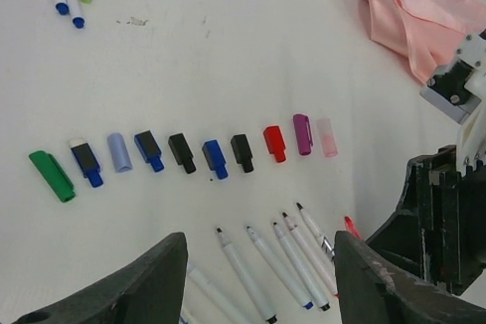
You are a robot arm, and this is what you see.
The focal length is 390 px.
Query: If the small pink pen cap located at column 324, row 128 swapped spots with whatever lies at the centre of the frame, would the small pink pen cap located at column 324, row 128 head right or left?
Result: left
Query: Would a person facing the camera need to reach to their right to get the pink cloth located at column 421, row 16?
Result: no
